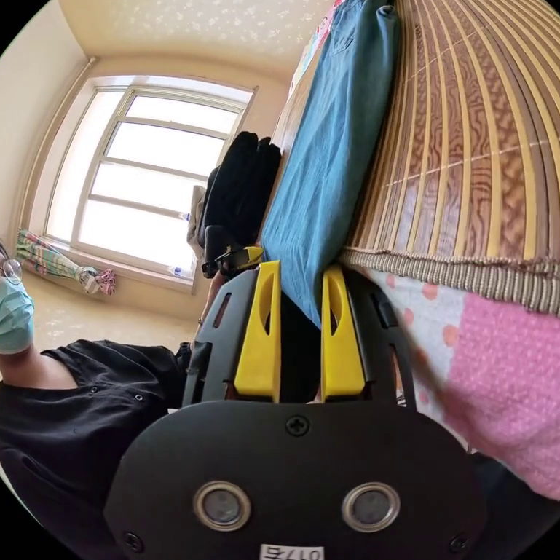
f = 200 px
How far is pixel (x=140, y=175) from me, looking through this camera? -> ~159.2 cm
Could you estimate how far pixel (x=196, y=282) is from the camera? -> ~175.5 cm
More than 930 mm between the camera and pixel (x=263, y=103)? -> yes
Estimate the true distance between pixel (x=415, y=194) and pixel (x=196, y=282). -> ~186.3 cm
